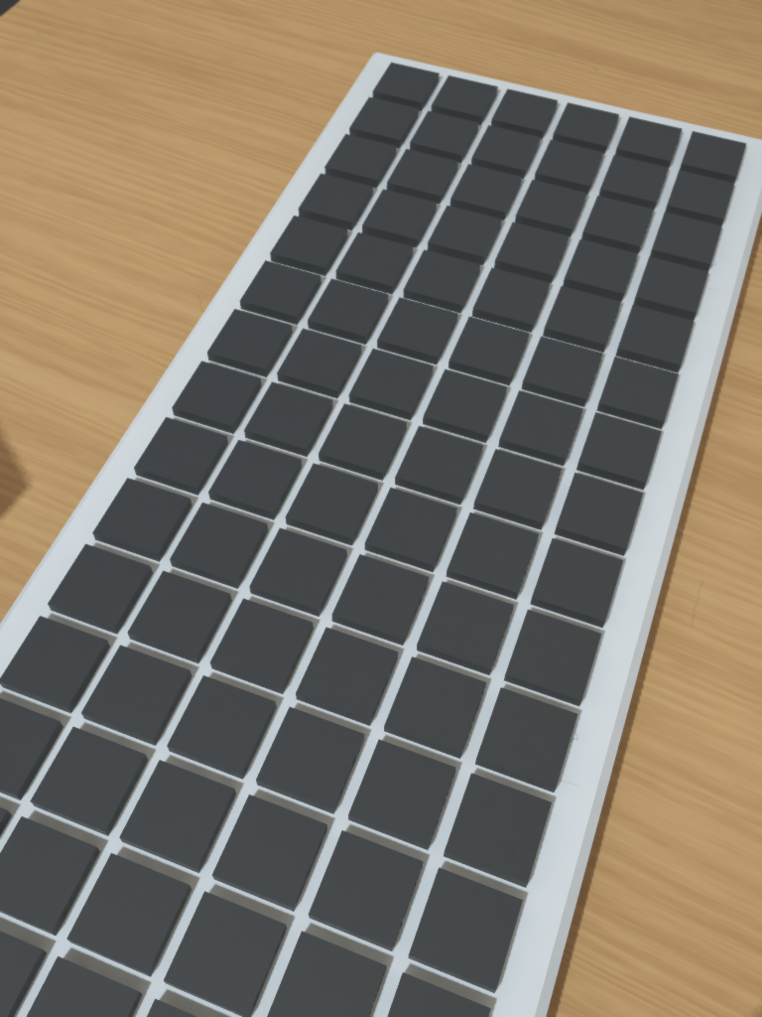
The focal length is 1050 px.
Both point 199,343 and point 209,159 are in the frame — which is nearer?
point 199,343

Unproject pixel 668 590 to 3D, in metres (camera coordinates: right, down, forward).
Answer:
(0.066, 0.019, 0.244)

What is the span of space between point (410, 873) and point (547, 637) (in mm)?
56

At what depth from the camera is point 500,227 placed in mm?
291

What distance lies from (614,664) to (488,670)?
0.027 metres

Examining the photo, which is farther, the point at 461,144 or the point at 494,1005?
the point at 461,144

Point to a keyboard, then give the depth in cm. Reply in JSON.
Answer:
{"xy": [373, 573], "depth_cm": 22.7}

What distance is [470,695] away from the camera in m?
0.211

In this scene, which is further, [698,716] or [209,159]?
[209,159]

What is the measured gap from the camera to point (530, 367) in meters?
0.259

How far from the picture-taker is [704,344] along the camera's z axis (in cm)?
26.8

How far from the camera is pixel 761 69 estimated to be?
0.357 metres

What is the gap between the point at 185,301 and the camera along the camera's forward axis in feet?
0.969

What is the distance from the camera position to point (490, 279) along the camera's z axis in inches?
10.89

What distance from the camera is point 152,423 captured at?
0.253 metres

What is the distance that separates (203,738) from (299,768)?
0.020m

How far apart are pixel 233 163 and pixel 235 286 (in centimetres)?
7.0

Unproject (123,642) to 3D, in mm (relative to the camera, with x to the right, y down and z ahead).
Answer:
(-54, 28, 221)
